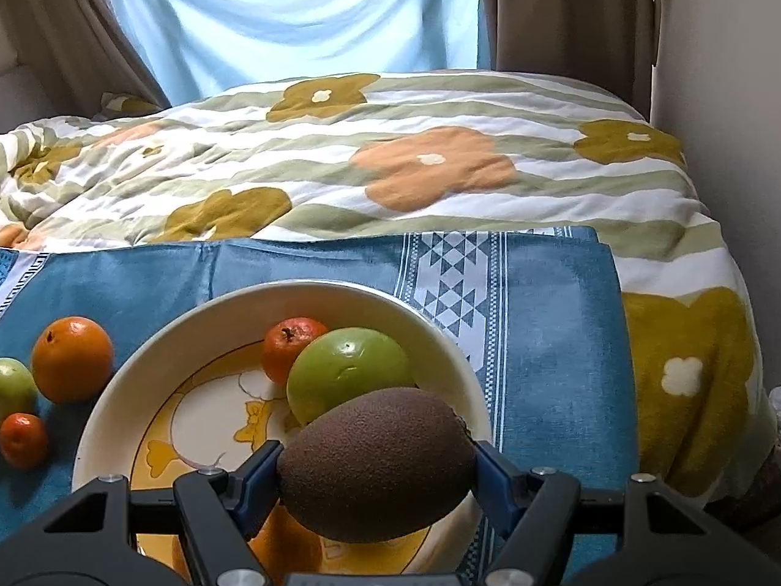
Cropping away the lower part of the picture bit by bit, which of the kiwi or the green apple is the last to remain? the green apple
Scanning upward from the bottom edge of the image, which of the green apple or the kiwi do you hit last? the green apple
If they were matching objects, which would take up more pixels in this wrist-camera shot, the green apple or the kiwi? the kiwi
